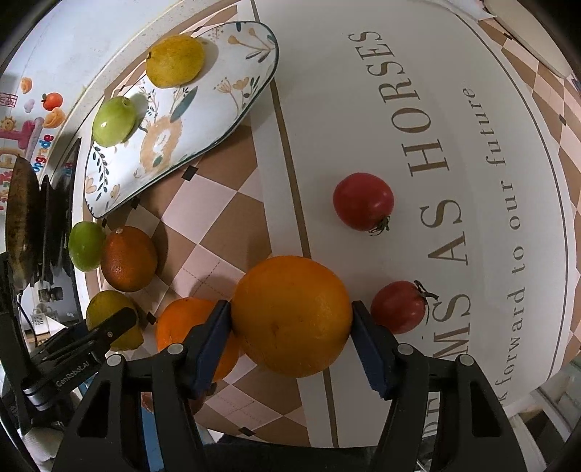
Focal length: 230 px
> Looking at the round orange fruit, how wide is it? Roughly is fine. Say it as you would aloud.
fifty-eight millimetres
> Figure out whether the patterned mat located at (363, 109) or the round orange fruit is nearer the camera.
the round orange fruit
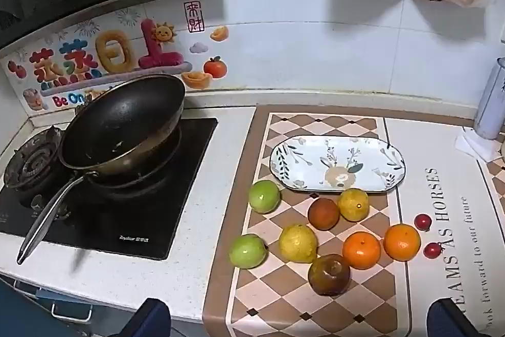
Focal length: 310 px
> Figure out whether the empty oval floral plate or the checkered mat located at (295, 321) is nearer the camera.
the checkered mat
